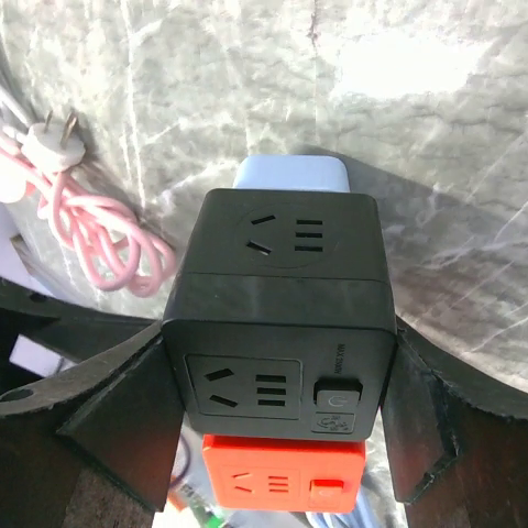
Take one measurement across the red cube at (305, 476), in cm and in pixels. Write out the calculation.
Real span ~ 5.7 cm
Edges: (208, 471), (360, 479)
Span in the image = sqrt((360 - 208)**2 + (479 - 471)**2) = 152 px
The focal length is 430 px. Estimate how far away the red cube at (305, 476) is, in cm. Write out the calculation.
Distance = focal length * real span / span in the image = 430 * 5.7 / 152 = 16.1 cm
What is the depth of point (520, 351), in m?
0.164
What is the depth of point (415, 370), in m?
0.091
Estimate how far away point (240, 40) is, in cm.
16.7
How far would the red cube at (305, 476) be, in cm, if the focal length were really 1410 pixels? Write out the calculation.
Distance = focal length * real span / span in the image = 1410 * 5.7 / 152 = 52.9 cm
